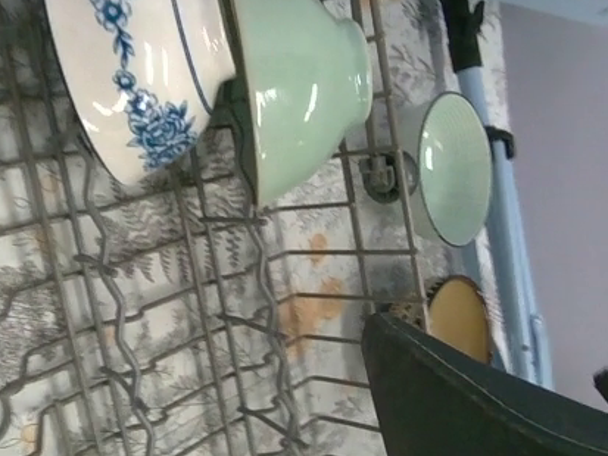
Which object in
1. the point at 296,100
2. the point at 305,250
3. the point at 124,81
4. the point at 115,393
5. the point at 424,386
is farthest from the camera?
the point at 305,250

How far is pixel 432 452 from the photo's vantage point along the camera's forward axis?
0.375 ft

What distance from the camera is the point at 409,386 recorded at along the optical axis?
12.5 cm

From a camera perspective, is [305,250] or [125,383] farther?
[305,250]

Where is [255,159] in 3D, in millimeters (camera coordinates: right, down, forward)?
(-22, -30, 278)

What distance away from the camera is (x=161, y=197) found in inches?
13.57

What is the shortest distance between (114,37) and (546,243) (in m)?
0.66

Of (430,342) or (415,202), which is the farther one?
(415,202)

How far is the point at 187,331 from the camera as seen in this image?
35.7cm

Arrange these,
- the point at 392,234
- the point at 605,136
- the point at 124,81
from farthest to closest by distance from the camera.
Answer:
the point at 605,136, the point at 392,234, the point at 124,81

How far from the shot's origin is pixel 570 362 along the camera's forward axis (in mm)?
791

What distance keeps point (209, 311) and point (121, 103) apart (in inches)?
6.84

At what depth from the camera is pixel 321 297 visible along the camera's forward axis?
454 mm

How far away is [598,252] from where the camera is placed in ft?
2.46

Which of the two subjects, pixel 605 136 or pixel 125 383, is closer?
pixel 125 383

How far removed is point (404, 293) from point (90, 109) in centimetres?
36.1

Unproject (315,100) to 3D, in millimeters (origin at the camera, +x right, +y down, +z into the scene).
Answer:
(4, -56, 287)

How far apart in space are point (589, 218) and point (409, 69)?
319 mm

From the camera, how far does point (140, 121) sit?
0.768ft

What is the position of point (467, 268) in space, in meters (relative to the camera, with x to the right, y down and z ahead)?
(0.142, 0.037, 0.600)

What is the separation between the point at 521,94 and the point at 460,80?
8.66 inches

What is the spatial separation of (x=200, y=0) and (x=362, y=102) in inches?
3.93

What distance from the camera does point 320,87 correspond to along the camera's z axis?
288 millimetres
